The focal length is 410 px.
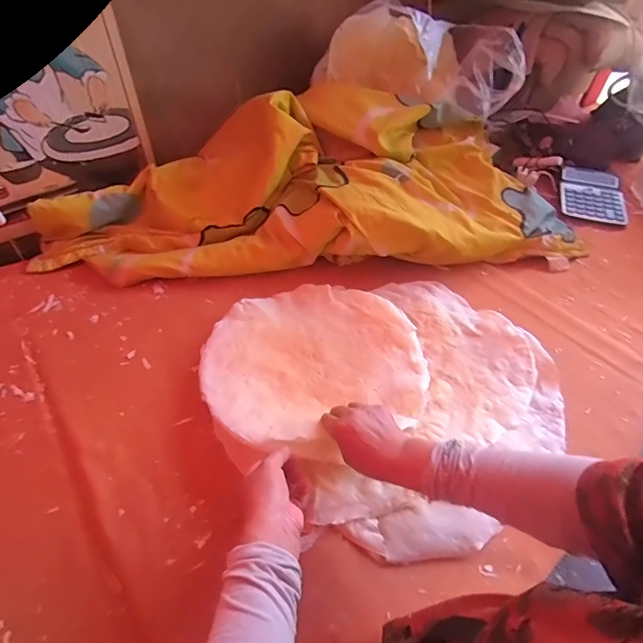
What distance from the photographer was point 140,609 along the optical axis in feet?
1.49

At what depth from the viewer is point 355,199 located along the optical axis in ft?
2.59

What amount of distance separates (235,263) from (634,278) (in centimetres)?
83.4

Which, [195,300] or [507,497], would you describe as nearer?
[507,497]

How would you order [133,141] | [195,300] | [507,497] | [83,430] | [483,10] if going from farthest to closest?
[483,10] > [133,141] > [195,300] > [83,430] > [507,497]

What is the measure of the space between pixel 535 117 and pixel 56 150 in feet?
3.88

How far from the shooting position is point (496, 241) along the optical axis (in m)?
0.83

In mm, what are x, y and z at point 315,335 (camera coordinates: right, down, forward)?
(-10, 25, 711)

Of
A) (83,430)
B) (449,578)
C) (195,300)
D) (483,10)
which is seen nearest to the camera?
(449,578)

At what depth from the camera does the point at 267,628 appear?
32.2cm

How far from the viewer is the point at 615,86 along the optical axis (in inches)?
46.49

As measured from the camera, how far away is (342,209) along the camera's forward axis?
77.3 centimetres

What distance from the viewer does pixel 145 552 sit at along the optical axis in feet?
1.61

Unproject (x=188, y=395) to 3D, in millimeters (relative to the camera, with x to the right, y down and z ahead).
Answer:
(-211, 117, 645)

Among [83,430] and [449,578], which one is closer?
[449,578]

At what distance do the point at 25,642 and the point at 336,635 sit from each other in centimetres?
33.3

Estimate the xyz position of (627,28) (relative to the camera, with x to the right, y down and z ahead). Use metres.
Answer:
(0.761, -0.729, 1.018)

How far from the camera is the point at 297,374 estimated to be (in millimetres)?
651

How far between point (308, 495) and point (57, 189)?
0.80 metres

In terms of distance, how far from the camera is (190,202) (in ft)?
2.85

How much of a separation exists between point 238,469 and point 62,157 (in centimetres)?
73.3

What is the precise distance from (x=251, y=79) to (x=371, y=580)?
102.8 centimetres
